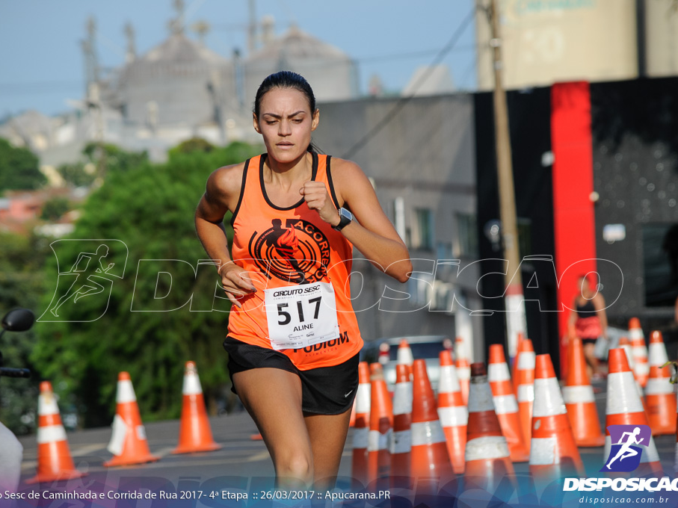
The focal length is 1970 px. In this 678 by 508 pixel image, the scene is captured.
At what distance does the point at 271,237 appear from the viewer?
27.4 feet

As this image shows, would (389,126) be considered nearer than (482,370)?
No

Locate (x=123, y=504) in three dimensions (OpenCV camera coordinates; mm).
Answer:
(-1037, 1208, 9485)

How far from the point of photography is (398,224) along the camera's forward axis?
228 feet

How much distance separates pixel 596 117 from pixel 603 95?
615mm

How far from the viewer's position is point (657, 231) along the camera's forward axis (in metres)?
40.3

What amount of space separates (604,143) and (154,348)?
2747cm

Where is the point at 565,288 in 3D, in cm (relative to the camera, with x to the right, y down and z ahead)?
(475, 73, 4138)

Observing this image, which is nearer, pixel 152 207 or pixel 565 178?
pixel 565 178

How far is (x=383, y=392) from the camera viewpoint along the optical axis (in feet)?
54.3

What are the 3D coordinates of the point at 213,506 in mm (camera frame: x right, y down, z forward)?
(-576, 1161, 9035)

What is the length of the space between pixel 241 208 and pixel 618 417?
4.04m

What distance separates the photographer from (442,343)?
35.0 m

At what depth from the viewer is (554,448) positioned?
11869 millimetres

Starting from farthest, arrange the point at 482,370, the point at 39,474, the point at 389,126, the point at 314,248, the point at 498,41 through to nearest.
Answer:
1. the point at 389,126
2. the point at 498,41
3. the point at 39,474
4. the point at 482,370
5. the point at 314,248

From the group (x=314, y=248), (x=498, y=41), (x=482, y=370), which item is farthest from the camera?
(x=498, y=41)

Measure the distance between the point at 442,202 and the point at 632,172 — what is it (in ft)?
70.5

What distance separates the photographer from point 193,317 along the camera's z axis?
6665 cm

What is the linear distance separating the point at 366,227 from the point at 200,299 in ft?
192

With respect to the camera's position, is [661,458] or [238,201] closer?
[238,201]

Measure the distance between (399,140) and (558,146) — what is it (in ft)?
83.2

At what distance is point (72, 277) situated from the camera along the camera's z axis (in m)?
36.7

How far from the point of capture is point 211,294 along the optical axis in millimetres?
64846
